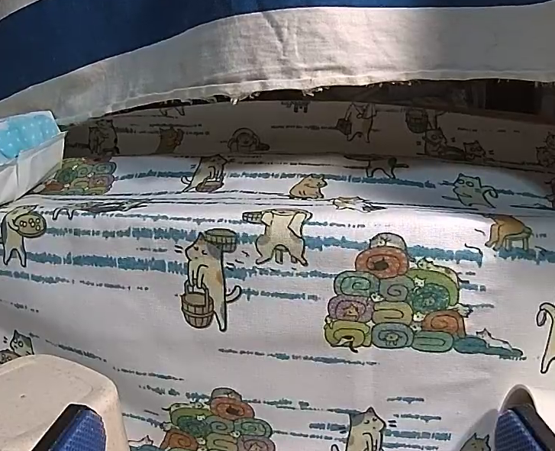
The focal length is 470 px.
Compute the depth of pixel (127,118) in camera coordinates. Measure in cm. Format: JSON
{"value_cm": 39.1}
What's the straight distance from pixel (456,16) over to pixel (165,184), in cm? Format: JSON
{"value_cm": 22.4}
Give me the range from the camera to pixel (91,143). Measure in cm. Format: JSON
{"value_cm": 40.4}
I'd like to know the distance between pixel (62,184) and pixel (91,143). Measure in cm. Format: JSON
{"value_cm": 6.2}
what depth is pixel (165,184) at
Measure in cm. Format: JSON
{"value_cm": 33.0}
